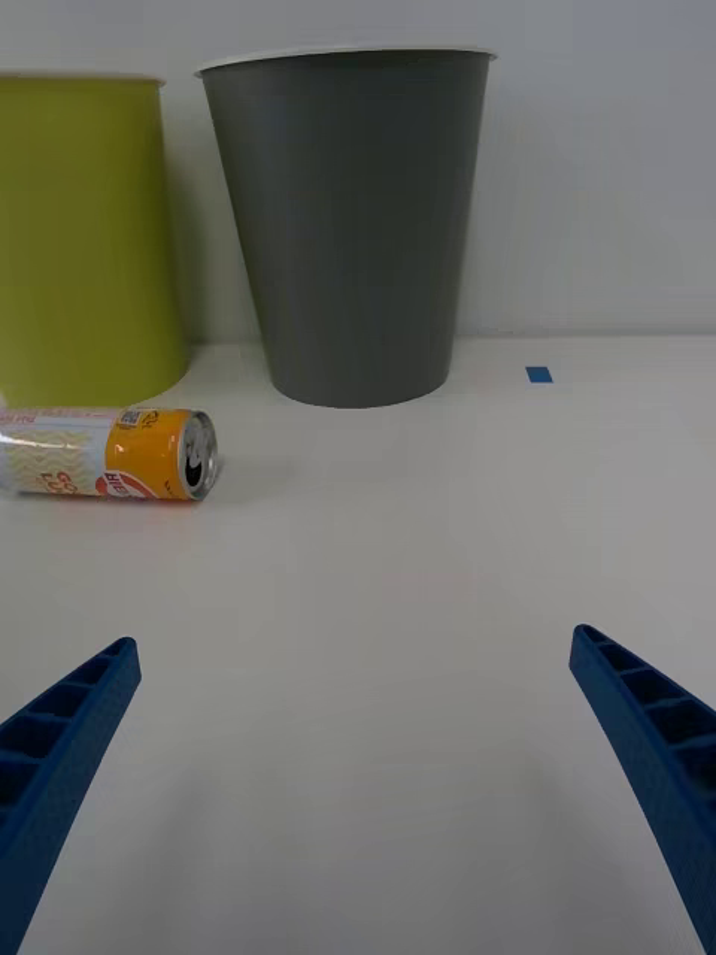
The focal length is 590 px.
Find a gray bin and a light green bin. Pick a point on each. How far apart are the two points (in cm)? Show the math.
Gray bin: at (351, 224), depth ≈ 38.2 cm
Light green bin: at (75, 239), depth ≈ 40.4 cm
Gap in the image plane ≈ 19.2 cm
Depth gap = 40.4 - 38.2 = 2.2 cm
Distance = sqrt(gap in the image plane^2 + depth gap^2) = sqrt(19.2^2 + 2.2^2) = 19.3 cm
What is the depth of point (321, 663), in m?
0.242
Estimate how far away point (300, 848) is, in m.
0.179
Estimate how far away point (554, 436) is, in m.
0.405
